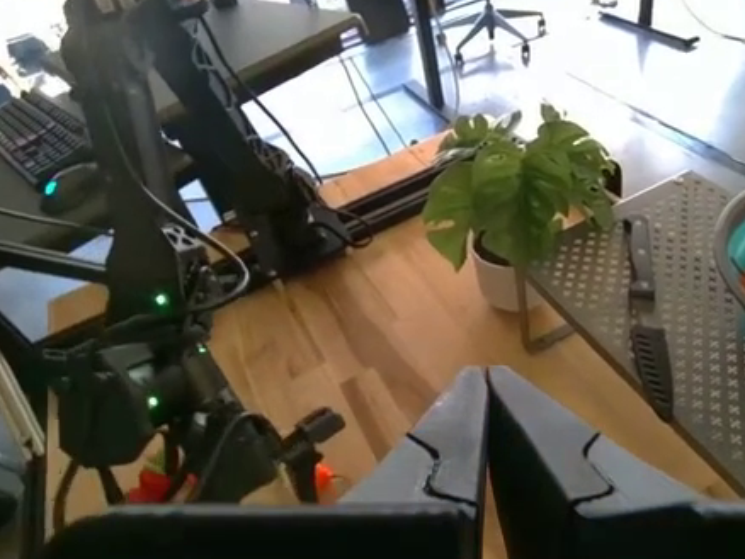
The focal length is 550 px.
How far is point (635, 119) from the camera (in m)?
2.483
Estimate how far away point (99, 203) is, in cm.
87.3
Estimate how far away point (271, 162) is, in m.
0.666
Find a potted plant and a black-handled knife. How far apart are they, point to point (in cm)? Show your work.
Potted plant: at (517, 182), depth ≈ 47.6 cm
Black-handled knife: at (645, 333), depth ≈ 41.0 cm
Gap in the image plane ≈ 15.2 cm
Depth gap = 47.6 − 41.0 = 6.6 cm
Distance = √(gap in the image plane² + depth gap²) = √(15.2² + 6.6²) = 16.6 cm
